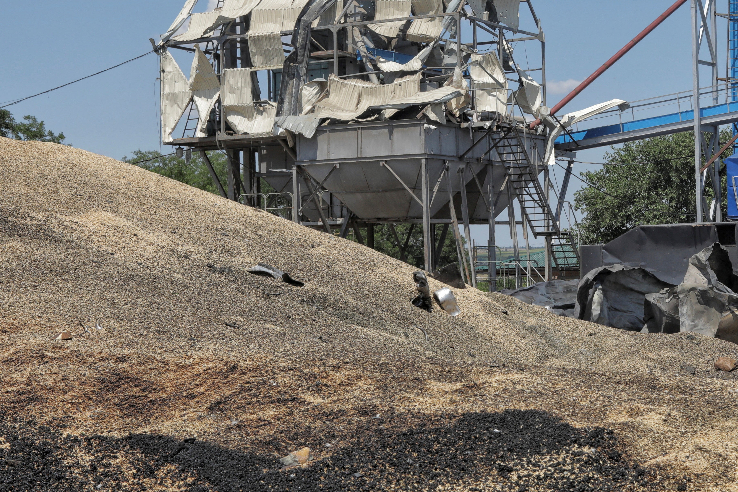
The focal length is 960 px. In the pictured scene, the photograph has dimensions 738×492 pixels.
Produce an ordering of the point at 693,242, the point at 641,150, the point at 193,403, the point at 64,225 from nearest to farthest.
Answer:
the point at 193,403 → the point at 64,225 → the point at 693,242 → the point at 641,150

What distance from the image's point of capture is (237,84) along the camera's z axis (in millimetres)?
28657

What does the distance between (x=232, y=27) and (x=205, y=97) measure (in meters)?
2.34

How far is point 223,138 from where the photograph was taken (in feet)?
95.4

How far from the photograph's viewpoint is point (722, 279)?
14.3 meters

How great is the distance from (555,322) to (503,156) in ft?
48.8

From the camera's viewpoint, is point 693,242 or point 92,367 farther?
point 693,242

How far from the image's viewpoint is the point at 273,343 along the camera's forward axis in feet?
31.0

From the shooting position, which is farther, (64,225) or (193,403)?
(64,225)

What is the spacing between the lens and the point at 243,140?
2869 cm

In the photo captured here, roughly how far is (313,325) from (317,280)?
186 cm

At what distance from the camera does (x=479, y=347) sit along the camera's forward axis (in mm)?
11346

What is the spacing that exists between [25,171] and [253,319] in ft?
17.8

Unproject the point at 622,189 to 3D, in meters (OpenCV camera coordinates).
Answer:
(11.68, -2.61, 43.46)

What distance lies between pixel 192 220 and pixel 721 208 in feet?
86.7

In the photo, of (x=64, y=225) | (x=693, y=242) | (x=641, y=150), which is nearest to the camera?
(x=64, y=225)

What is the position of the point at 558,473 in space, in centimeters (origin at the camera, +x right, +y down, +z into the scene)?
(120, 143, 601)

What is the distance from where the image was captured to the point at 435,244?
32.0 meters

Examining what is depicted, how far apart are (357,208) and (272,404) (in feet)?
69.0

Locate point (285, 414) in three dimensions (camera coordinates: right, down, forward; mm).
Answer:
(-614, 1257, 7290)

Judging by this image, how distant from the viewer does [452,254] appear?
3866 cm

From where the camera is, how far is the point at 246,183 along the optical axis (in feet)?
99.5

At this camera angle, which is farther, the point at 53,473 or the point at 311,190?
the point at 311,190
